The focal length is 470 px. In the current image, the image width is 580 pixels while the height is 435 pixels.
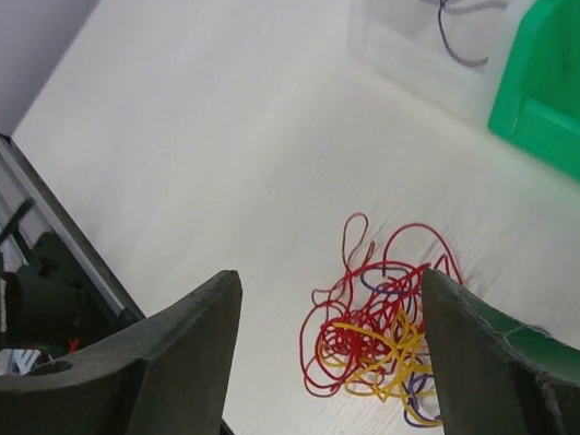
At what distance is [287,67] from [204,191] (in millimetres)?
126

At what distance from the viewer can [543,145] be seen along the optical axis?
239mm

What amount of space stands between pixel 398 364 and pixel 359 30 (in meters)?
0.218

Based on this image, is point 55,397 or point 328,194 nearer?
point 55,397

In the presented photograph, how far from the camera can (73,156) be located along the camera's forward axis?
20.67 inches

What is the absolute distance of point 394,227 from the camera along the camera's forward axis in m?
0.309

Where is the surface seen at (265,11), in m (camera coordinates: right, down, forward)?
(-0.020, -0.185, 0.430)

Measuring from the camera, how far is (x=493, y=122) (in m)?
0.257

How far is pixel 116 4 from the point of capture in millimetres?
562

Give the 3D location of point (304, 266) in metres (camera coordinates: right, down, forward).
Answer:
(0.011, 0.035, 0.339)

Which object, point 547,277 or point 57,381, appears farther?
point 547,277

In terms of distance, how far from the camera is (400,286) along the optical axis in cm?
29.2

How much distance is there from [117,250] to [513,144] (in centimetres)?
35.1

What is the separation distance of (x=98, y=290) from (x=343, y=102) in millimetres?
274

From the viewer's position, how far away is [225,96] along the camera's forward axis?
1.403ft

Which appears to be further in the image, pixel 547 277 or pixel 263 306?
pixel 263 306

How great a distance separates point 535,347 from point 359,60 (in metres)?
0.315

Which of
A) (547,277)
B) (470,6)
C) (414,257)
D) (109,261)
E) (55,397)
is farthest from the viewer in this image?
(109,261)

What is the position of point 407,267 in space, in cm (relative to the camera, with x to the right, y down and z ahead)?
(7.6, 3.2, 29.6)

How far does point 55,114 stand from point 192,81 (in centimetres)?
21.0

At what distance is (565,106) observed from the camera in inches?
10.54

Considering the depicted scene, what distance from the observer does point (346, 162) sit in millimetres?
342

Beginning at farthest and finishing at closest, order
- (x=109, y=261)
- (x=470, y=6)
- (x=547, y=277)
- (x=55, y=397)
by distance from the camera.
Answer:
(x=109, y=261)
(x=470, y=6)
(x=547, y=277)
(x=55, y=397)
